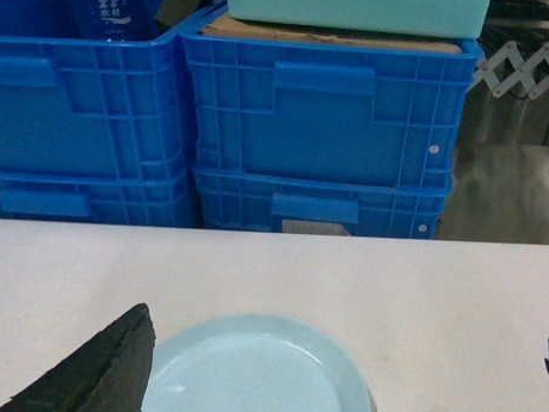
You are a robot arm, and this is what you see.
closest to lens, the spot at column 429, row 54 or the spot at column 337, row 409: The spot at column 337, row 409.
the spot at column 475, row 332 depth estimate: 42.6 cm.
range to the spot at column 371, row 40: 54.3 cm.
